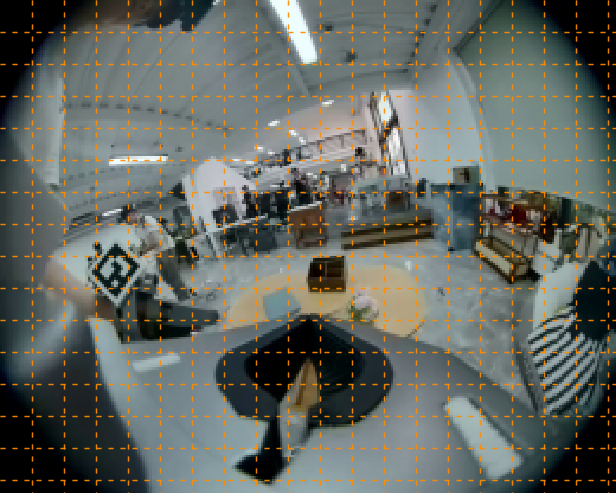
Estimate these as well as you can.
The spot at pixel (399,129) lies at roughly 10 feet from the camera.
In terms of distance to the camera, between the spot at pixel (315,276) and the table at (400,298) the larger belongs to the spot at pixel (315,276).
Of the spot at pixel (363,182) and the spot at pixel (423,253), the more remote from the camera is the spot at pixel (363,182).
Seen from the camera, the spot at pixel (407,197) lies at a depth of 10 feet.
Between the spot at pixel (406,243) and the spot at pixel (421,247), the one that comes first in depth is the spot at pixel (421,247).
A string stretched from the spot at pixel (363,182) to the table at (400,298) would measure 10 feet.
